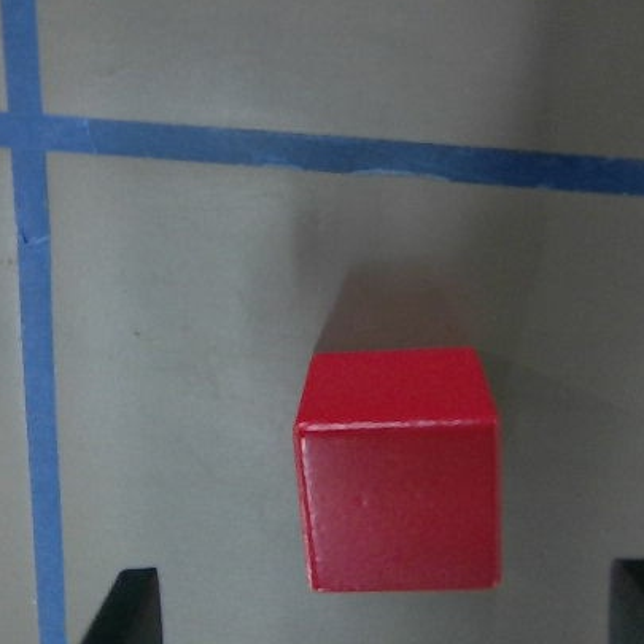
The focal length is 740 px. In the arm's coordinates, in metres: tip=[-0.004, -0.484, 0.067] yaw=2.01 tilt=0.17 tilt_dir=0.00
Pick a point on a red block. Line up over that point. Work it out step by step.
Red block: at (398, 425)
Where the gripper would land: (379, 527)
Offset right in the picture ~ 0.005 m
Offset up in the picture ~ 0.027 m
Picture right, in the arm's axes = (cos(yaw), sin(yaw)) = (cos(2.01), sin(2.01)) = (-0.425, 0.905)
Picture up, in the arm's axes = (-sin(yaw), cos(yaw)) = (-0.905, -0.425)
Move = offset right * picture right + offset up * picture up = 0.005 * (-0.425, 0.905) + 0.027 * (-0.905, -0.425) = (-0.027, -0.007) m
Goal = tip + move = (-0.004, -0.484) + (-0.027, -0.007) = (-0.031, -0.491) m
Length of the move = sqrt((-0.027)**2 + (-0.007)**2) = 0.028 m
Lined up before the move (within 0.02 m)? 0.028 >= 0.02, so no
